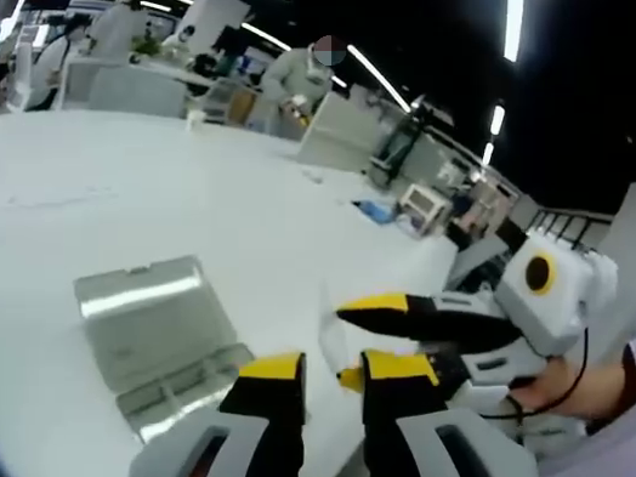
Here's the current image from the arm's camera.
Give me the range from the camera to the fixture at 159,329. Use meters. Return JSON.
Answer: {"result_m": 0.219}
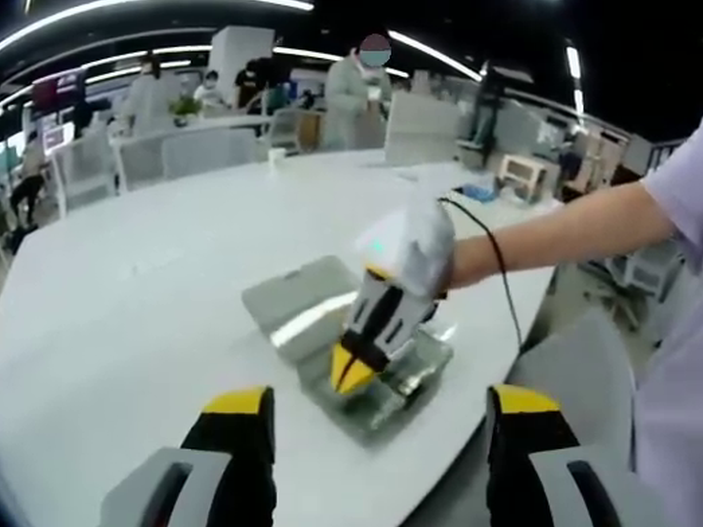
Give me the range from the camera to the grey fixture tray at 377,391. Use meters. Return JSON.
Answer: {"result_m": 0.301}
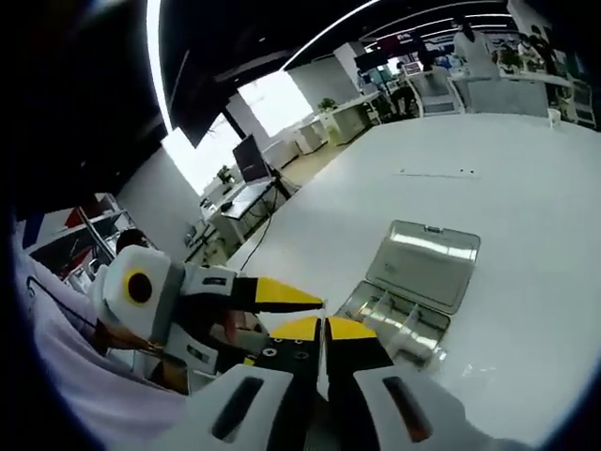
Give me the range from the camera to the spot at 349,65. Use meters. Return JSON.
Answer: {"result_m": 4.633}
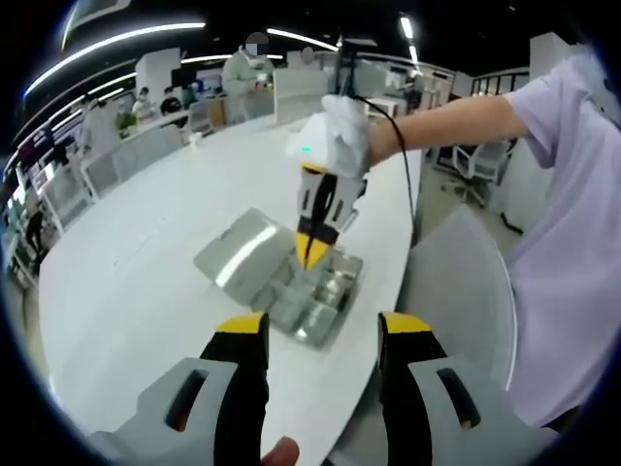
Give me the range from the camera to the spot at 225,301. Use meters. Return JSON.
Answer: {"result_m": 0.314}
